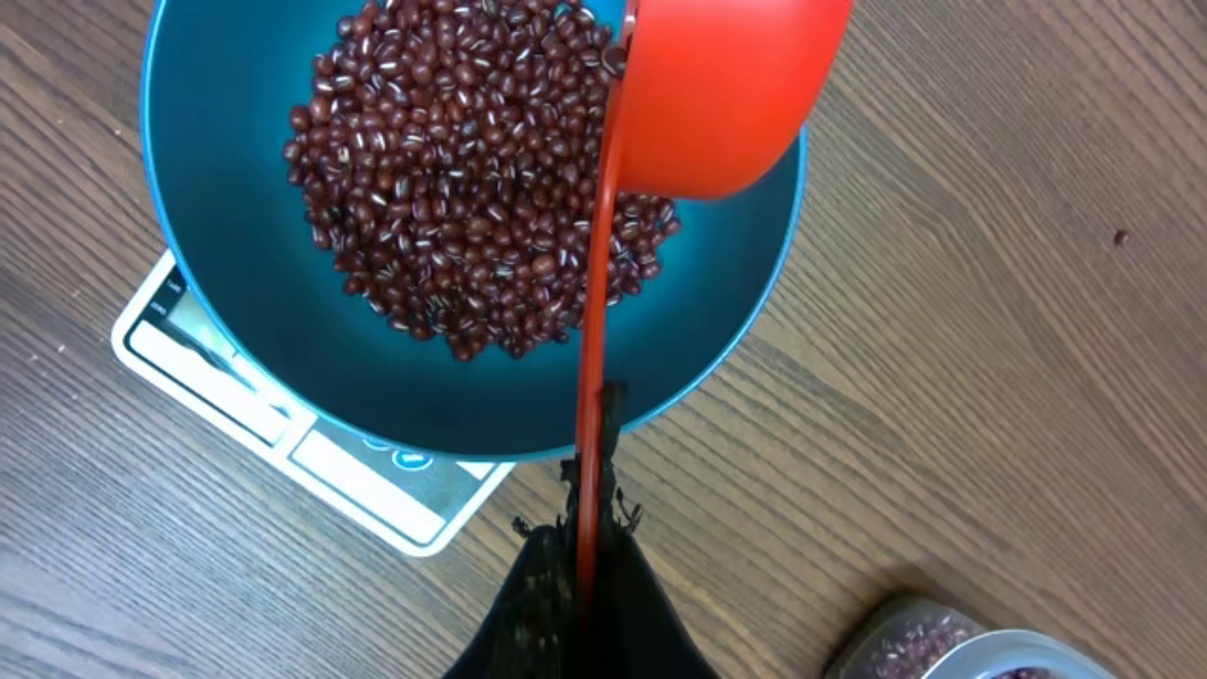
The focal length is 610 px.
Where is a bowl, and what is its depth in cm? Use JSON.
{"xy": [483, 408], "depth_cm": 19.3}
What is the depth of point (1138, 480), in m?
0.322
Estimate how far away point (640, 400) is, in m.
0.174
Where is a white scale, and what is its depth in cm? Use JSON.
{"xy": [412, 496], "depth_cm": 24.9}
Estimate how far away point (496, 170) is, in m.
0.202
